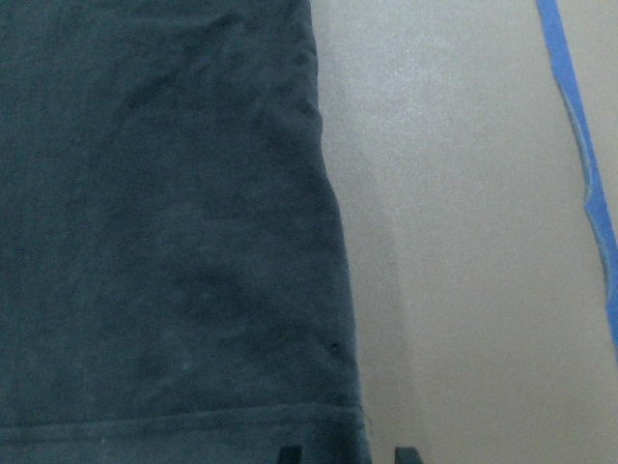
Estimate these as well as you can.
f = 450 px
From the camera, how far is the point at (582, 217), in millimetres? Looks like 181 mm.
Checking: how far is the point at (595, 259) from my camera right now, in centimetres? About 17.5 cm.
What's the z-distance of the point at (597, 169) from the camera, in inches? About 7.4 in from the camera.
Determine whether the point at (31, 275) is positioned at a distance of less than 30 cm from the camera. Yes
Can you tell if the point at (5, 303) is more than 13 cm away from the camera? Yes
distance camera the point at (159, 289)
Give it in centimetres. About 17.6 cm.
